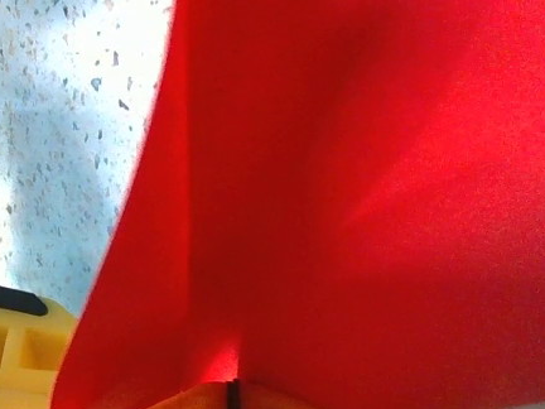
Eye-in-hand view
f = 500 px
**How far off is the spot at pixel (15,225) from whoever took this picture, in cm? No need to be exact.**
16cm

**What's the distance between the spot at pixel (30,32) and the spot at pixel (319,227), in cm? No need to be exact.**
11cm

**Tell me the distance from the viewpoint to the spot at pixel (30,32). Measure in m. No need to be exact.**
0.13m

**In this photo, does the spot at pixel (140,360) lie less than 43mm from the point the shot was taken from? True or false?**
false

